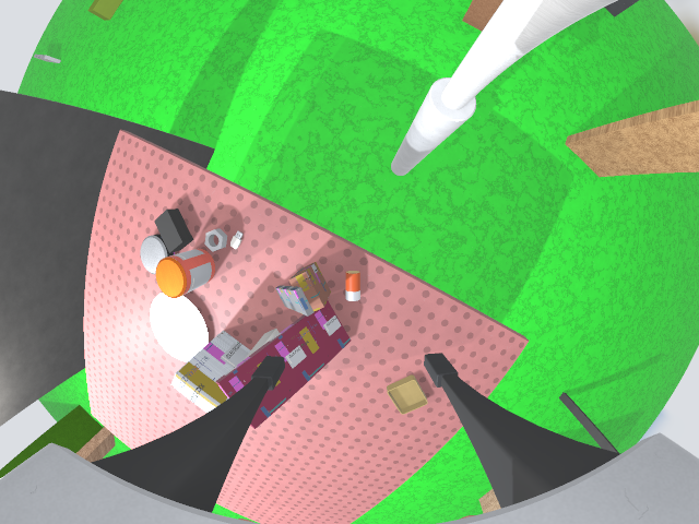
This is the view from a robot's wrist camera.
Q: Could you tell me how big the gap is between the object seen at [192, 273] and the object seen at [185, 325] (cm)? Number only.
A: 4.1
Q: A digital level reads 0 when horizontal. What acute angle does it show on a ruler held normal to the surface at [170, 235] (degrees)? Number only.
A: 89
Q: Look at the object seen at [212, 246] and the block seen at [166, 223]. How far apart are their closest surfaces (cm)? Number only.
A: 4.2
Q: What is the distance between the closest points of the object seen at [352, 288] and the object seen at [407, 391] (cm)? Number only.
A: 20.2
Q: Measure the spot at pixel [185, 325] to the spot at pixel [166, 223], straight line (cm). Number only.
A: 23.6
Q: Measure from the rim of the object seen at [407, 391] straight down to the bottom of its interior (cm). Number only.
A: 1.7
